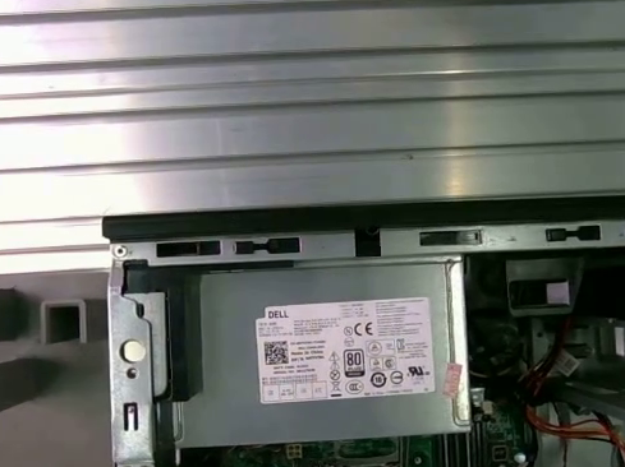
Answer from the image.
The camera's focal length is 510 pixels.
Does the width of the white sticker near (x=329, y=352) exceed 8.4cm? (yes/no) no
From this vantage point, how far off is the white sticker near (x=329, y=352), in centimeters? 22.2cm, roughly.
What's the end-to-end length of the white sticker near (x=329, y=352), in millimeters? Approximately 76mm.
